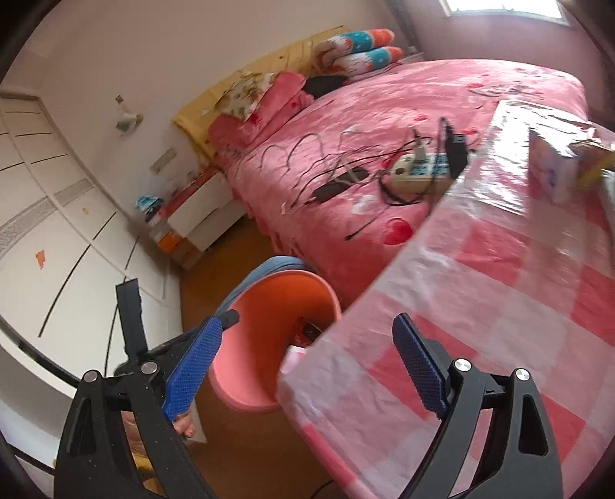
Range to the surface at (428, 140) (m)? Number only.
0.485
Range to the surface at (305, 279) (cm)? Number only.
35.2
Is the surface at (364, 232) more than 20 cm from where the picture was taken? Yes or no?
yes
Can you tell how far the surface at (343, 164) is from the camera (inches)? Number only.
23.4
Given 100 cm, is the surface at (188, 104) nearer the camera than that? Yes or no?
no
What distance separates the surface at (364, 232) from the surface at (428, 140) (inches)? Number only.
13.3
